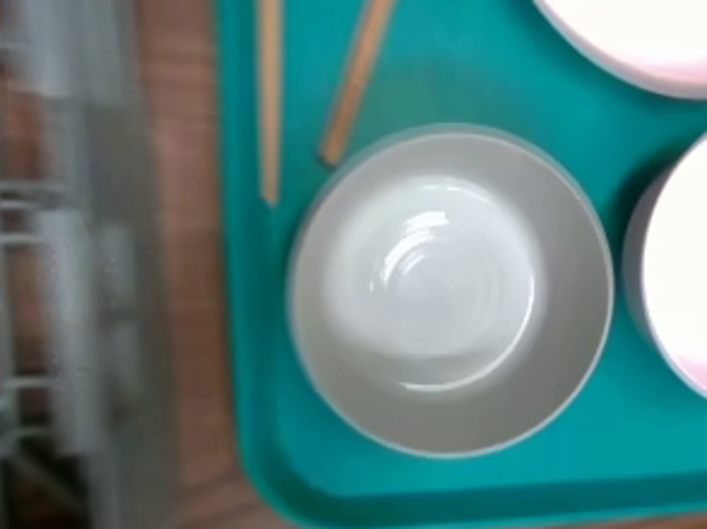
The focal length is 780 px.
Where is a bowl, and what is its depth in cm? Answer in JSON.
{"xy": [450, 277], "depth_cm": 32.6}
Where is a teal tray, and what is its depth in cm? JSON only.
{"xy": [643, 455], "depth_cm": 36.6}
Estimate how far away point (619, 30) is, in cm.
32.4
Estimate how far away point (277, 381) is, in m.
0.323
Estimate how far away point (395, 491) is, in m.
0.340
